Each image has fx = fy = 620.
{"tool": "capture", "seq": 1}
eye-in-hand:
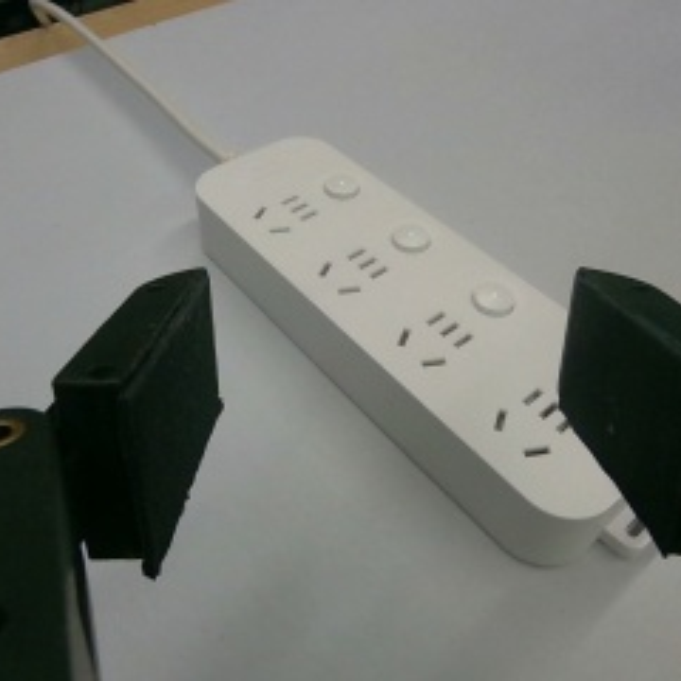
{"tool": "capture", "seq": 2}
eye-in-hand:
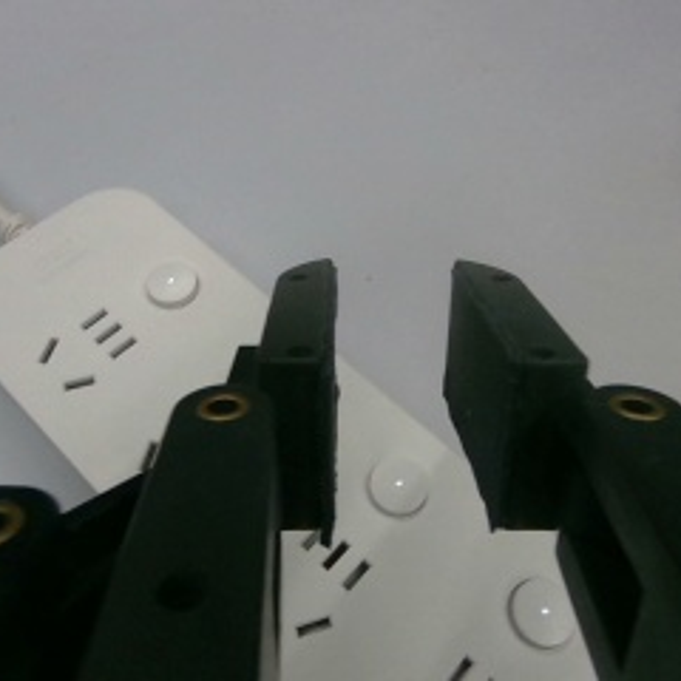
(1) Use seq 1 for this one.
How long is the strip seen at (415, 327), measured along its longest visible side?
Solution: Taking its longest dimension, the strip seen at (415, 327) measures about 0.218 m.
